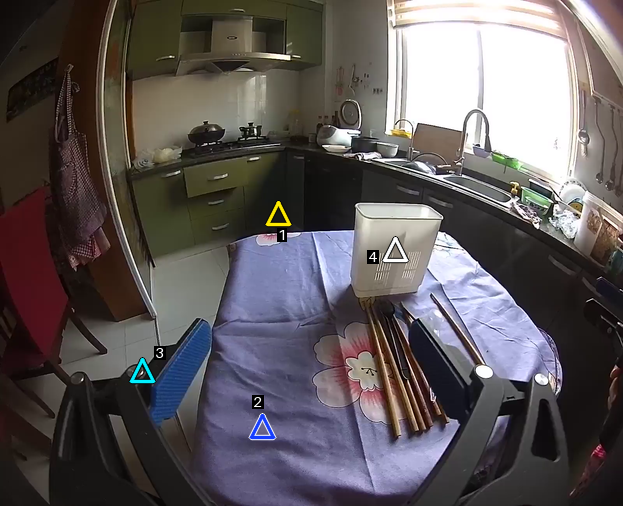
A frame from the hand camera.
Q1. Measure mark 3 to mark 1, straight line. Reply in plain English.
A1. approx 84.2 inches

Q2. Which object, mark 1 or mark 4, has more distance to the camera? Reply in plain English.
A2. Looks like mark 1.

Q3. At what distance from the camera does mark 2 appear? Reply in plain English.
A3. The camera is 8.8 inches from mark 2.

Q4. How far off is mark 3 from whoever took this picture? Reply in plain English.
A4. It's about 2.5 inches away.

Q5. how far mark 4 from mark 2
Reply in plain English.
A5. 12.6 inches or so.

